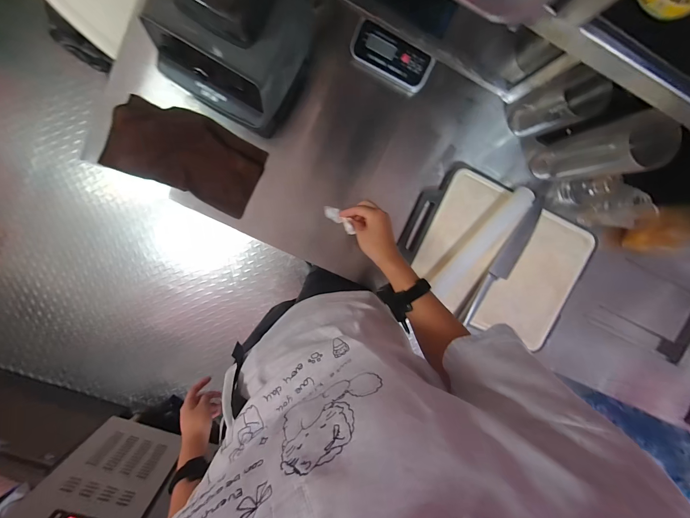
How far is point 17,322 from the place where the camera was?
1328 millimetres

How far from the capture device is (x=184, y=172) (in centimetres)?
57.4

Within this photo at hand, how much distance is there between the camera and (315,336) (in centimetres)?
44.7

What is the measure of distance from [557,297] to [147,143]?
92.5 centimetres

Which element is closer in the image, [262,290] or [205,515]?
[205,515]

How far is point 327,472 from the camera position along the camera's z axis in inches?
8.55

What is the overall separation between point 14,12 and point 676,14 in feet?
6.603

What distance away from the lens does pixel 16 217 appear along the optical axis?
1279 millimetres

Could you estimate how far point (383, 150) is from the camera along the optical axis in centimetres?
101.3

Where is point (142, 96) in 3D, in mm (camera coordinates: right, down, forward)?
(-384, -307, 554)

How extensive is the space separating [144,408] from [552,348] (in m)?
1.706

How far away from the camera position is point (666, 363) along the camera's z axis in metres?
0.740

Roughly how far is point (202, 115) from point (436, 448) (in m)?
0.646

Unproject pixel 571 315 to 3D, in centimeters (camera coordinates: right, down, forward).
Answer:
(52.7, 13.0, 68.2)

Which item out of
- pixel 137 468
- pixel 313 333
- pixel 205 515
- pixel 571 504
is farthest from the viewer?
pixel 137 468

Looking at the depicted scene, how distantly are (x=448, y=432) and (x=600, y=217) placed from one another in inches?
27.21

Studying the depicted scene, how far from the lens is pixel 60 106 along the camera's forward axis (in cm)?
122.3

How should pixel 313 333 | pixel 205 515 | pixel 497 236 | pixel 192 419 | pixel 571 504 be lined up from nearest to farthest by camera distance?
1. pixel 571 504
2. pixel 205 515
3. pixel 313 333
4. pixel 192 419
5. pixel 497 236

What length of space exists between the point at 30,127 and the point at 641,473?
195.4 cm

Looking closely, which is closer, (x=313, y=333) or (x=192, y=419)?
(x=313, y=333)

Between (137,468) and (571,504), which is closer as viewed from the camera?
(571,504)

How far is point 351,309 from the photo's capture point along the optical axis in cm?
49.7

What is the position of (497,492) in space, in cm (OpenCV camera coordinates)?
(9.4, 14.4, 18.0)
